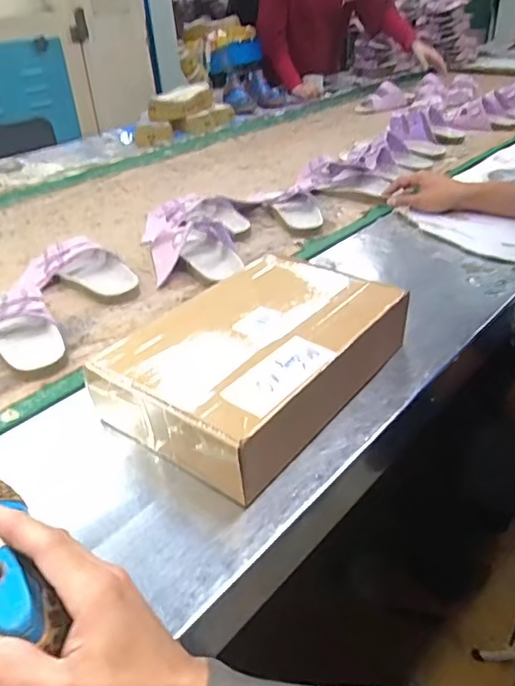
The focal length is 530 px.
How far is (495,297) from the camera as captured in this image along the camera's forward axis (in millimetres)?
732

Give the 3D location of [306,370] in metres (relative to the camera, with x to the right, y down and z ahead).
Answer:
(0.045, 0.025, 0.492)

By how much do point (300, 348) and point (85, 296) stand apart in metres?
0.406

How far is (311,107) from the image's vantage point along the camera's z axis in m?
2.101

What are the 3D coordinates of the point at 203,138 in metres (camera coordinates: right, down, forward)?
(-0.168, -0.637, 1.656)

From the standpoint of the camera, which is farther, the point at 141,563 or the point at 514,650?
the point at 514,650

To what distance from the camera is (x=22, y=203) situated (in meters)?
1.210

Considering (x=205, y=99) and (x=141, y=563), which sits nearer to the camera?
(x=141, y=563)

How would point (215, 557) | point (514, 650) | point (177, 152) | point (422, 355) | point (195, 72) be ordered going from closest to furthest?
point (215, 557) → point (422, 355) → point (514, 650) → point (177, 152) → point (195, 72)

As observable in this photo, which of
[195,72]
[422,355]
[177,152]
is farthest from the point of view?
[195,72]

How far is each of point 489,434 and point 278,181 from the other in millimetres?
733

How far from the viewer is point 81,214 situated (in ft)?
3.627

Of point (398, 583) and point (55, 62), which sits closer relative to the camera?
point (398, 583)

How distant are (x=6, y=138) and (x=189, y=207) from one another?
2.796 feet

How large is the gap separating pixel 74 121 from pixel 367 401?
1.514 meters

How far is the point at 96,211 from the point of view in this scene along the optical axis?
1.120m

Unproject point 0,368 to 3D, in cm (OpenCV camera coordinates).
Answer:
(-31.5, 3.1, 65.1)

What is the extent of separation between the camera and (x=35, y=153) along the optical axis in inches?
61.55

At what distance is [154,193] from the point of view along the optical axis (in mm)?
1203

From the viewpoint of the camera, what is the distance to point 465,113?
1.604m

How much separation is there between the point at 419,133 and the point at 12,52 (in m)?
1.152

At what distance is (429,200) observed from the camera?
101.5 cm

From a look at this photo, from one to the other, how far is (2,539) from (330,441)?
29.7 centimetres
